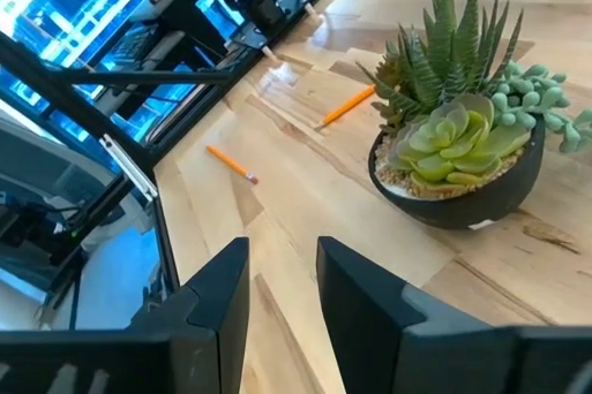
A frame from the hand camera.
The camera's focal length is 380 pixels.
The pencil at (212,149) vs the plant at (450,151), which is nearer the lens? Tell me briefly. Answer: I'd say the plant.
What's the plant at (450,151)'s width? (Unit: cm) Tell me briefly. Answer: I'd put it at 5.9 centimetres.
